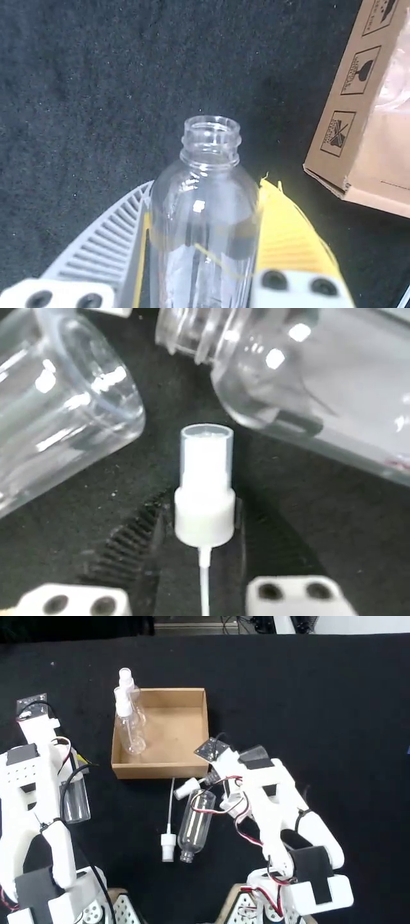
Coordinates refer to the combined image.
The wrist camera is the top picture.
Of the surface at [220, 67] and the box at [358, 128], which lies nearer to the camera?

Should be the box at [358, 128].

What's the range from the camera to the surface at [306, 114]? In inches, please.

Approximately 6.8 in.

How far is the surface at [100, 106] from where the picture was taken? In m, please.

The depth is 0.170 m.

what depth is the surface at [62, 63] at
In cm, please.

Its depth is about 16.7 cm.

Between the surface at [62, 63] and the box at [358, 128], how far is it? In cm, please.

Looks like 15.8 cm.

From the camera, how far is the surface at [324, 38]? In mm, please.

That's 166 mm.

